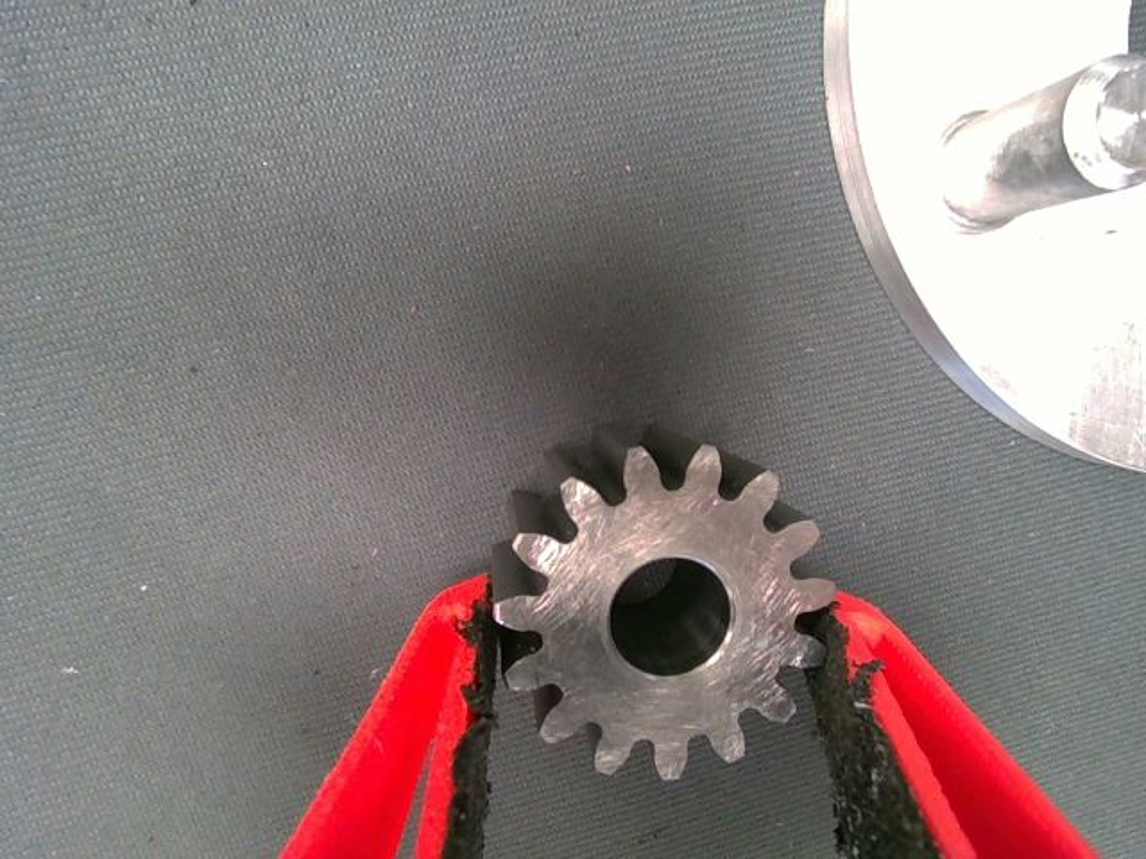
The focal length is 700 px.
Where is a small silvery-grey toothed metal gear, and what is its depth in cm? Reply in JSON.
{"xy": [667, 666], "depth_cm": 8.7}
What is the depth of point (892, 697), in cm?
7.5
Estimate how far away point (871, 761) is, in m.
0.072
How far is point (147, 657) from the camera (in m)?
0.097
